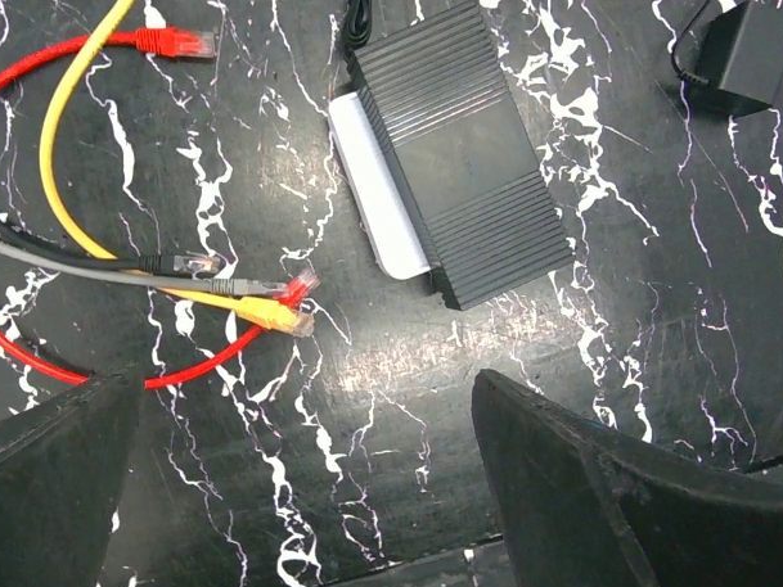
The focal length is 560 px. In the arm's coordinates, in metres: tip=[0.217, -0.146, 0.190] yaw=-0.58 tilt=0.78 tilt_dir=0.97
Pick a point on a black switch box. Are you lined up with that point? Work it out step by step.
Black switch box: pixel (746, 52)
Where the gripper would land if lowered straight down: (301, 320)
Error right in the picture: about 0.238 m
Error up in the picture: about 0.144 m
Picture right, in the arm's axes = (cos(yaw), sin(yaw)) = (cos(-0.58), sin(-0.58)) = (0.836, -0.548)
Picture up, in the arm's axes = (-sin(yaw), cos(yaw)) = (0.548, 0.836)
Move = error right * picture right + error up * picture up = 0.238 * (0.836, -0.548) + 0.144 * (0.548, 0.836) = (0.278, -0.010) m
New position = tip + move = (0.217, -0.146) + (0.278, -0.010) = (0.495, -0.156) m
Length of the move = sqrt(0.278^2 + (-0.010)^2) = 0.278 m
Lined up (within 0.02 m)? 0.278 >= 0.02, so no
